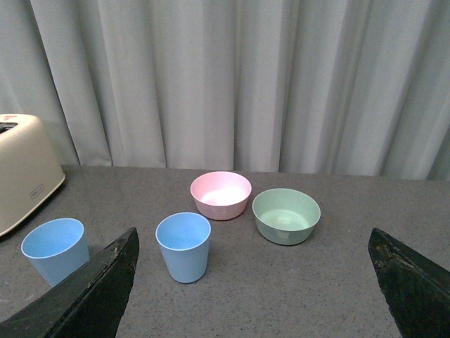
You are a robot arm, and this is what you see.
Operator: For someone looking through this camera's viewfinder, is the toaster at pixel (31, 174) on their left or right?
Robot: left
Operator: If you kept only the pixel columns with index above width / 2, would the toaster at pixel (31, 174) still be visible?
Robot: no
